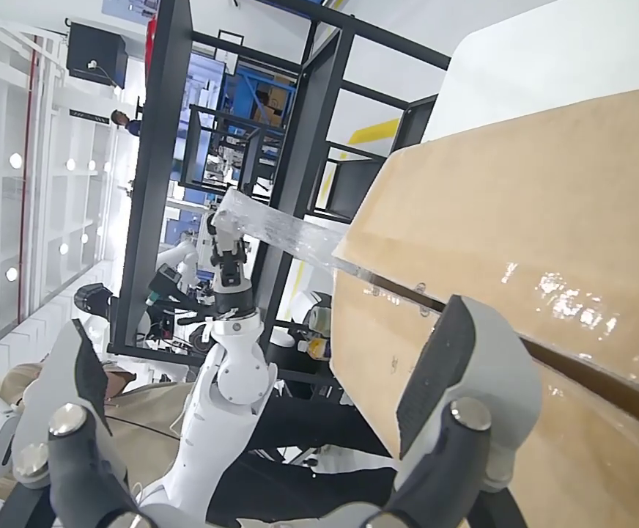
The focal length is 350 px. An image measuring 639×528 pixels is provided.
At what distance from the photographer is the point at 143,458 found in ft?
2.483

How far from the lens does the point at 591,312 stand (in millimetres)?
147

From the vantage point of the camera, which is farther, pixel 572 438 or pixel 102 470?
pixel 572 438

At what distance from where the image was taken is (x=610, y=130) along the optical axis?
0.567 feet

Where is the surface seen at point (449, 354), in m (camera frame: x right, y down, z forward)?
(0.031, 0.023, 0.090)

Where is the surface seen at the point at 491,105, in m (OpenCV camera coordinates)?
(0.227, -0.208, 0.504)

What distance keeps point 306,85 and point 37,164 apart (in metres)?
5.285

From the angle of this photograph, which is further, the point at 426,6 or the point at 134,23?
the point at 134,23

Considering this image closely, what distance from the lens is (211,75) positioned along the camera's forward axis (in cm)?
330.4

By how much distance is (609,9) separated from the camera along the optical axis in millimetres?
364

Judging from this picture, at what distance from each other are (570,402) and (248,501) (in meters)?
0.791

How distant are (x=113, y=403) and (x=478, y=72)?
1.017 meters

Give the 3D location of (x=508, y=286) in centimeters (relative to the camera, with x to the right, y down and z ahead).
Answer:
(9.4, 1.3, 18.8)

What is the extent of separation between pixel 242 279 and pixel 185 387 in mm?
605

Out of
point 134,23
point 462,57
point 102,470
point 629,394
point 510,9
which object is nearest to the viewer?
point 102,470

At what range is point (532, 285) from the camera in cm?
17.6

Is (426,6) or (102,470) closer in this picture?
(102,470)

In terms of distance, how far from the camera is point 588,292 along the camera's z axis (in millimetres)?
152

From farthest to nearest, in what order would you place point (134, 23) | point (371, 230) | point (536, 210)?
point (134, 23) > point (371, 230) > point (536, 210)

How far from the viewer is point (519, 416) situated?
0.261 ft

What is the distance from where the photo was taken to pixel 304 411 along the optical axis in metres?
0.976

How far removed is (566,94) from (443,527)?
18.36 inches

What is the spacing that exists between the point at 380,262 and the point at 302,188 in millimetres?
498
